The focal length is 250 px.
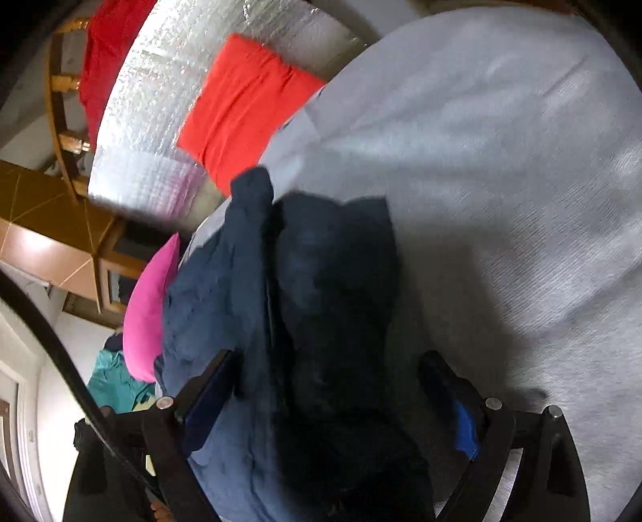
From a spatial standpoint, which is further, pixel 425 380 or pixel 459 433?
pixel 425 380

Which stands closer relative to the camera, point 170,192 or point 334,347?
point 334,347

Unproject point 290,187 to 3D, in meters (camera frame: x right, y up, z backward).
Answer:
(-0.040, 0.110, -0.270)

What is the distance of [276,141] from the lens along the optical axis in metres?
0.417

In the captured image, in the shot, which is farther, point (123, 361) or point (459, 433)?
point (123, 361)

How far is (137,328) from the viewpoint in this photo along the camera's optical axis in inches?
18.65

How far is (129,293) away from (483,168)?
1.230 meters

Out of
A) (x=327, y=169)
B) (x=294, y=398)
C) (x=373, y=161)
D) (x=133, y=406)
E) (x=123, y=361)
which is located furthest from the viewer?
(x=123, y=361)

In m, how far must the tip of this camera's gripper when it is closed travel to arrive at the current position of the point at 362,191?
0.112

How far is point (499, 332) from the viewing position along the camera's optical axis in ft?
0.260

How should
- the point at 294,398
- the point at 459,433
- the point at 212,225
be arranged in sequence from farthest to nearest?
the point at 212,225
the point at 294,398
the point at 459,433

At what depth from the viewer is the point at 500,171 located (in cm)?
9.0

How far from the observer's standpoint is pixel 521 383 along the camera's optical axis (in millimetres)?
66

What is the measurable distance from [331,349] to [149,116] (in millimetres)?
876

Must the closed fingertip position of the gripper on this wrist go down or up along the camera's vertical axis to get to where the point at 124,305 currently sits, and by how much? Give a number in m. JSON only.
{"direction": "down", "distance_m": 0.075}

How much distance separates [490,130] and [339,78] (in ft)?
1.110

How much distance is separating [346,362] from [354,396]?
0.58 inches

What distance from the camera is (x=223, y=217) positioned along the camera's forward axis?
0.493m

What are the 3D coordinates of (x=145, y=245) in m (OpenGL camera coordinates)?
(-0.738, 0.149, -0.813)

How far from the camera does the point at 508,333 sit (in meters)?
0.076

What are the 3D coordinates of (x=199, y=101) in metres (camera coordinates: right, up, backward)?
(-0.356, 0.512, -0.492)

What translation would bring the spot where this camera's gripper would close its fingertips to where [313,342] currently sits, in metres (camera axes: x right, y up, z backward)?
(-0.005, 0.012, 0.033)

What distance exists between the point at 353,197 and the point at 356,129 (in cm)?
8.4

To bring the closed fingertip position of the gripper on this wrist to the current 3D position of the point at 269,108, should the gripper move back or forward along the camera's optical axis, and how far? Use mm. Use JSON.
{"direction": "forward", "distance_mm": 308}

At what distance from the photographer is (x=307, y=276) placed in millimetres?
108

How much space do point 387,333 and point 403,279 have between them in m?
0.029

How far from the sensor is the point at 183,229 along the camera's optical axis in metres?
0.903
